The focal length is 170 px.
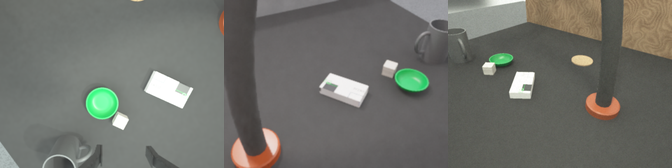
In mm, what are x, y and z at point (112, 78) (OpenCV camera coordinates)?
(1, -14, 470)

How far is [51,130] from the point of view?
18.90 inches

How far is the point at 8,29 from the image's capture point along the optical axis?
438 mm

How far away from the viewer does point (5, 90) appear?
1.504ft

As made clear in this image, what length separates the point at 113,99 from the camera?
0.469 metres

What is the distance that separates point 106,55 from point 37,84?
20.0 cm

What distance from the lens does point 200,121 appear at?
499 mm

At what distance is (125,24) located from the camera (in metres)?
0.453

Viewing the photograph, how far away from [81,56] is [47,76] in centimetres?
10.5

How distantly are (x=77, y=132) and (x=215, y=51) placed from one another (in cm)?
43.0

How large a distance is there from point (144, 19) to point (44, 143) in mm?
431

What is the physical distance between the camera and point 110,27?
0.452 metres

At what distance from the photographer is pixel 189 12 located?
45.9cm

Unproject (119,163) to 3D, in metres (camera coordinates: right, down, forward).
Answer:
(0.021, 0.232, 0.504)

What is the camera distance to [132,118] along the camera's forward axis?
488 mm

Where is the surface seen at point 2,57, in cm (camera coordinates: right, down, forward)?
(-28.9, -6.9, 44.7)
